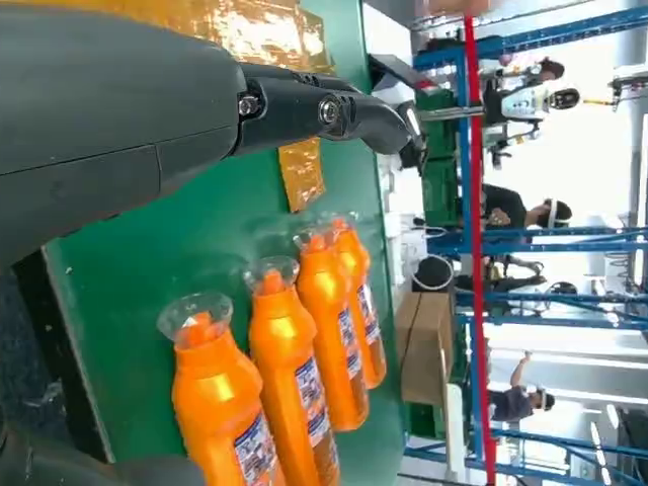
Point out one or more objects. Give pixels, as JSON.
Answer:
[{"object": "bottles", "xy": [292, 354]}]

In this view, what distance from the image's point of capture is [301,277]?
0.564 meters

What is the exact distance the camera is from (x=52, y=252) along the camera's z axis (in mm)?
271

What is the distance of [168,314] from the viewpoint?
345mm

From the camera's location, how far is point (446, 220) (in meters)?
2.595

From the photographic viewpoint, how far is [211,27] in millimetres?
454
